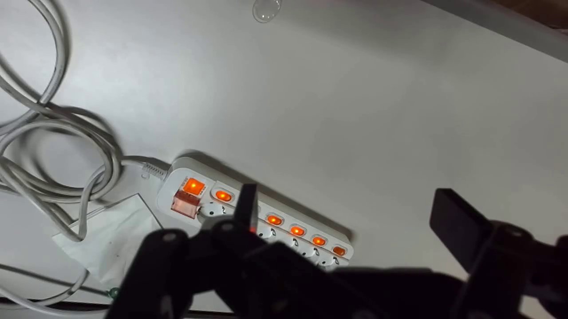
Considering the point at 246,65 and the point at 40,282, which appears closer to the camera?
the point at 246,65

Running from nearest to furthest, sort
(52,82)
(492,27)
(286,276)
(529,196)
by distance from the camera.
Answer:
(286,276) → (52,82) → (492,27) → (529,196)

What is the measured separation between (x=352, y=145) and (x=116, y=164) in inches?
12.75

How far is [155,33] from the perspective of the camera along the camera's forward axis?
367mm

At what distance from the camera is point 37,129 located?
391 millimetres

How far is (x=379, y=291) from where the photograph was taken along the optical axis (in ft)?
0.287

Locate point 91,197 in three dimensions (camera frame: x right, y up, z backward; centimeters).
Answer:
(-25.7, -4.8, -43.2)

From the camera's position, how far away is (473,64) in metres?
0.456

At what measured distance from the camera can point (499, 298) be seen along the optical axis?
7.5cm

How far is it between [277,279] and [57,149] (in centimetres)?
43.0

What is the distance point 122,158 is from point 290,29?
0.270 m

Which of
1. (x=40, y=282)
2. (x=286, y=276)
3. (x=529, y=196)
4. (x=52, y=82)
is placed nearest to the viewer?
(x=286, y=276)

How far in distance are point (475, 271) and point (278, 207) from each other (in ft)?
1.287

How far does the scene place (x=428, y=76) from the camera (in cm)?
45.3

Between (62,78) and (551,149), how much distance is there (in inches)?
28.73

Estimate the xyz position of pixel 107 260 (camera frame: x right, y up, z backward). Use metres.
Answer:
(-0.257, -0.144, -0.472)

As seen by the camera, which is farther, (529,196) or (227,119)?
(529,196)

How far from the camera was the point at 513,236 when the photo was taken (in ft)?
0.370

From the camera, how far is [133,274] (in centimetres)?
9.0

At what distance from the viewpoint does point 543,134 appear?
0.534 meters

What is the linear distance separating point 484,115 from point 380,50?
20.9 centimetres

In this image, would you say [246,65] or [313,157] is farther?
[313,157]

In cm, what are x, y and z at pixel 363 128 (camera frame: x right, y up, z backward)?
(11.4, 4.8, -47.0)
